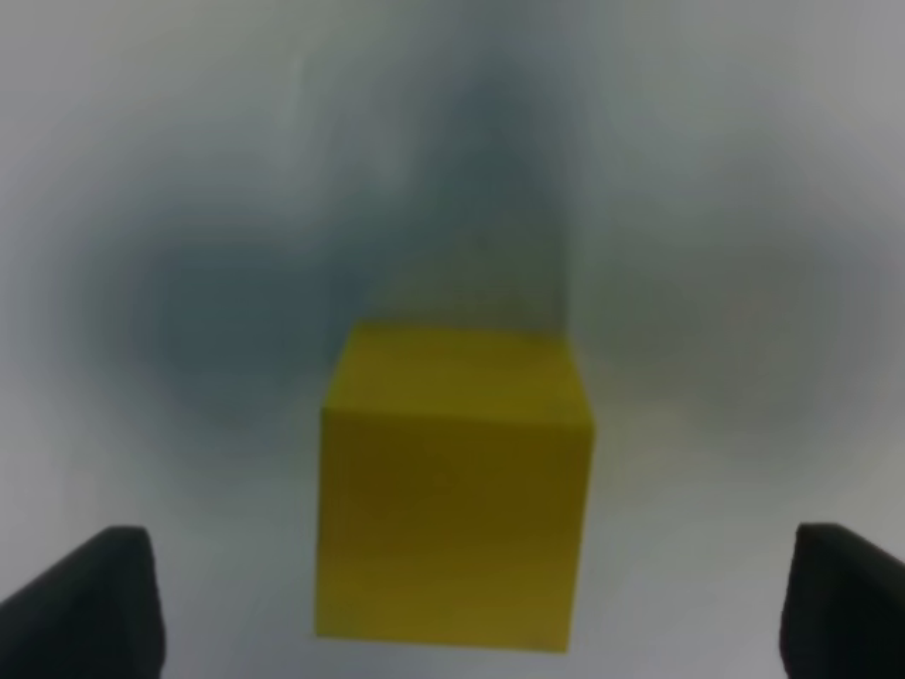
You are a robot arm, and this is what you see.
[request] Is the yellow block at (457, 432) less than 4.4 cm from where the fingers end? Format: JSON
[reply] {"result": true}
